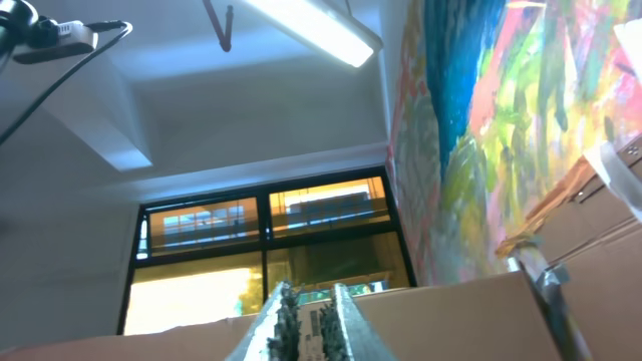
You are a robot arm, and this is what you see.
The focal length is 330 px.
At what distance from the camera does point [444, 220] appear in m? No need to be exact. Just the number.
=> 1.7
Is it more than 2 metres from the camera to point [382, 268]?
=> Yes.
how far point [263, 100] from point [382, 268]
I need it in m. No need to be exact. Just the number.
=> 2.1
What's the camera depth reading for point [164, 115] in m? No need to be exact. Just the number.
=> 3.3
At what distance from the camera does point [123, 332] appear in m? No need to be exact. Just the number.
=> 3.1
Say the depth of point [263, 100]. I need it in m. No need to be exact. Just the number.
=> 3.3
Looking at this photo, what's the depth of point [420, 167] in m? No need to be exact. Just the number.
=> 2.0
